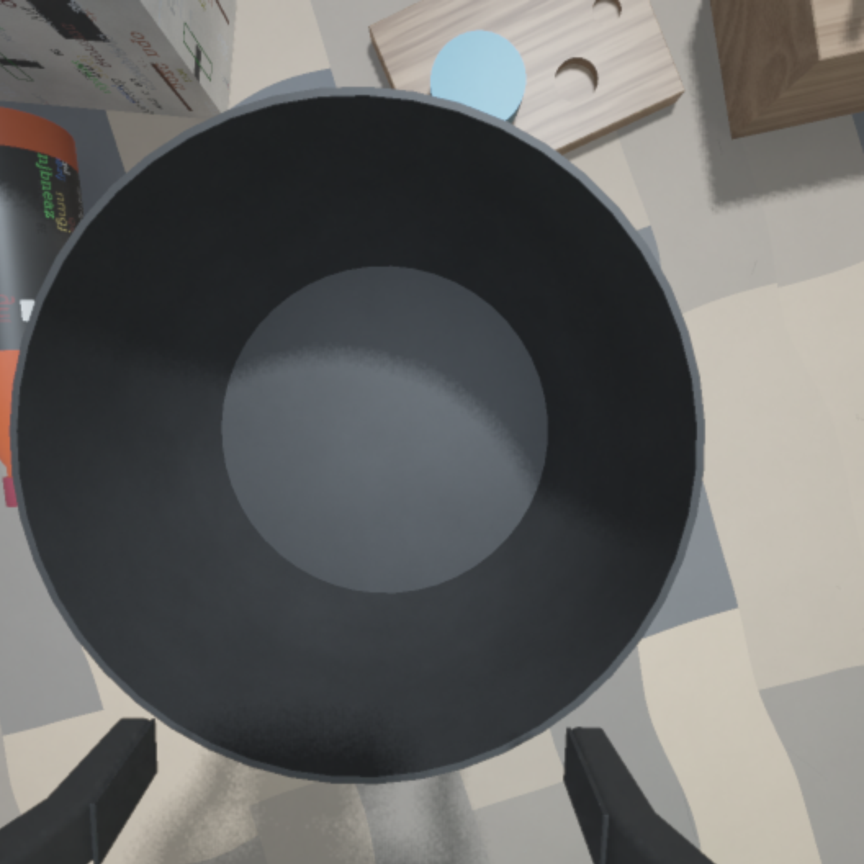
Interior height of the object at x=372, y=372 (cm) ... 12.8
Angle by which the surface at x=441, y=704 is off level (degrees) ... 86
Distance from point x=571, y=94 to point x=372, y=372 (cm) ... 15.7
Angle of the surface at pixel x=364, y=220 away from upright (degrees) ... 14
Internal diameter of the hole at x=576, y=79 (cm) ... 2.0
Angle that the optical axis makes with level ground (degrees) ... 88
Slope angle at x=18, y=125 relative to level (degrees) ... 47
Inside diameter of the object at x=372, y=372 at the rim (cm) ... 20.1
